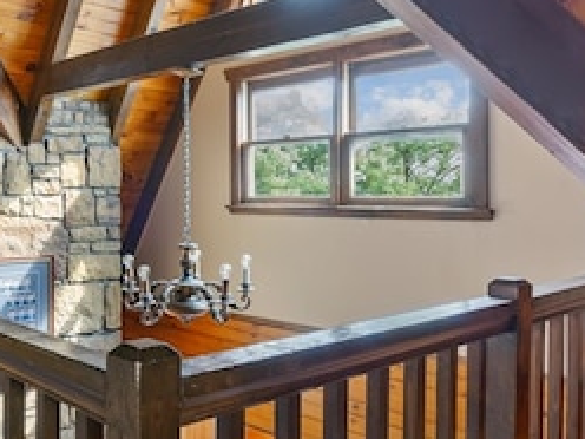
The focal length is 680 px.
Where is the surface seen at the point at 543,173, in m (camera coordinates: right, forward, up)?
(1.33, 3.94, 0.26)

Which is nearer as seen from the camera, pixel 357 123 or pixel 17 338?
pixel 17 338

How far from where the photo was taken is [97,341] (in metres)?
5.13

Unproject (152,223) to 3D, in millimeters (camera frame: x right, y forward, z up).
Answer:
(-1379, 6428, -28)

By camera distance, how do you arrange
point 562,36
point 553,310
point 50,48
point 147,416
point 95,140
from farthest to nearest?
point 95,140, point 50,48, point 553,310, point 562,36, point 147,416

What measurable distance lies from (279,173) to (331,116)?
0.69 meters

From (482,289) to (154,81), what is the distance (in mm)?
2918

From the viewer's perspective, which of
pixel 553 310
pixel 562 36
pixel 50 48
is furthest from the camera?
pixel 50 48

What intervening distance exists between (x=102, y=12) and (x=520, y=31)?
350 cm

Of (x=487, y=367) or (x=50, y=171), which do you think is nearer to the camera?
(x=487, y=367)

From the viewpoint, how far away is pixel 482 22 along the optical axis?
1.76 metres

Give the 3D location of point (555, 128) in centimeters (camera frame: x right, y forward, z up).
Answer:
(65, 184, 24)

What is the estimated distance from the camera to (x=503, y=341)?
210cm

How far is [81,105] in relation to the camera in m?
5.02

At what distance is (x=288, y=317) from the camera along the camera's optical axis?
5.23 meters

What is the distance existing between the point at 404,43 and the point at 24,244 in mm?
2933

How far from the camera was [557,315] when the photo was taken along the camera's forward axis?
7.98 feet

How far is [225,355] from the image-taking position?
1322 millimetres

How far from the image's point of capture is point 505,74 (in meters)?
1.77

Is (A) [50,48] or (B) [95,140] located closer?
(A) [50,48]

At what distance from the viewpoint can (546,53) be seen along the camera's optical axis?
1.81 metres

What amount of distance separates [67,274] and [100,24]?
1.85m

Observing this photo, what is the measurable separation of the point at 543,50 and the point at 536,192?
89.8 inches
